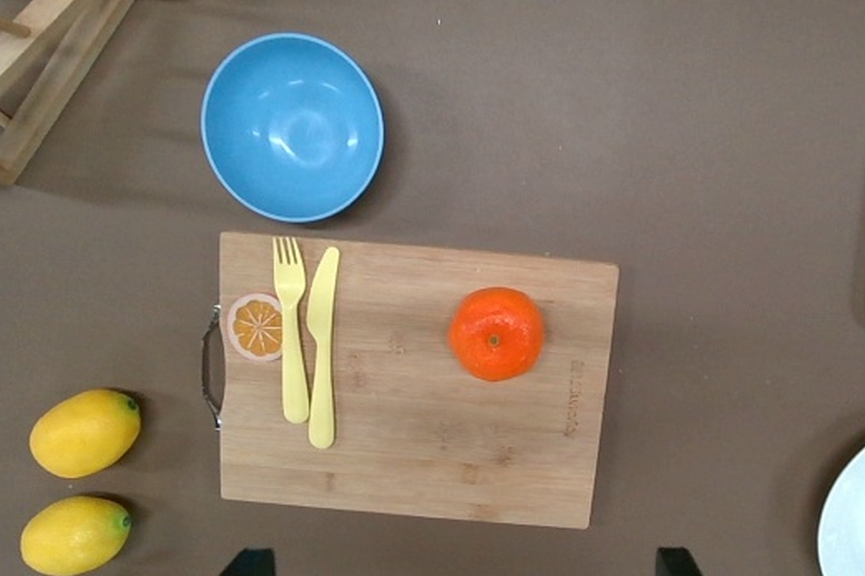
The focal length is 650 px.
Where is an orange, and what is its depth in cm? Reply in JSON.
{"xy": [497, 324], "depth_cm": 48.2}
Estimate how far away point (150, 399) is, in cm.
56.6
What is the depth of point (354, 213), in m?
0.537
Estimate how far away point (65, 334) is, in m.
0.556
